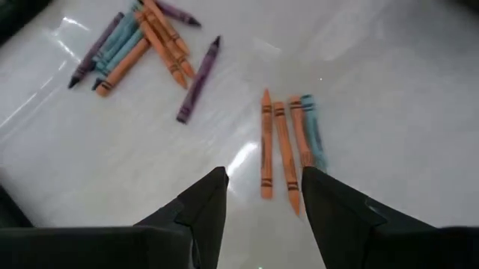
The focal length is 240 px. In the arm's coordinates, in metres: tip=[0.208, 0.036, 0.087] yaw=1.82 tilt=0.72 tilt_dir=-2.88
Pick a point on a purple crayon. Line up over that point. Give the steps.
Purple crayon: pixel (208, 60)
Going straight down, the gripper lands at: (257, 199)
Gap right in the image: about -0.042 m
Gap up in the image: about 0.123 m
Image right, in the arm's axes = (cos(yaw), sin(yaw)) = (cos(1.82), sin(1.82)) = (-0.247, 0.969)
Image up, in the arm's axes = (-sin(yaw), cos(yaw)) = (-0.969, -0.247)
Move = gap right * image right + gap up * image up = -0.042 * (-0.247, 0.969) + 0.123 * (-0.969, -0.247) = (-0.109, -0.071) m
Goal = tip + move = (0.208, 0.036) + (-0.109, -0.071) = (0.099, -0.035) m
Length of the move = sqrt((-0.109)^2 + (-0.071)^2) = 0.130 m
Lined up to begin with (within 0.02 m)? 0.130 >= 0.02, so no
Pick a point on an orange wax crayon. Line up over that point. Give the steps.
Orange wax crayon: pixel (278, 105)
Going straight down, the gripper lands at: (257, 199)
Gap right in the image: about 0.019 m
Gap up in the image: about 0.075 m
Image right, in the arm's axes = (cos(yaw), sin(yaw)) = (cos(1.82), sin(1.82)) = (-0.247, 0.969)
Image up, in the arm's axes = (-sin(yaw), cos(yaw)) = (-0.969, -0.247)
Move = gap right * image right + gap up * image up = 0.019 * (-0.247, 0.969) + 0.075 * (-0.969, -0.247) = (-0.077, 0.000) m
Goal = tip + move = (0.208, 0.036) + (-0.077, 0.000) = (0.131, 0.036) m
Length of the move = sqrt((-0.077)^2 + 0.000^2) = 0.077 m
Lined up to begin with (within 0.02 m)? 0.077 >= 0.02, so no
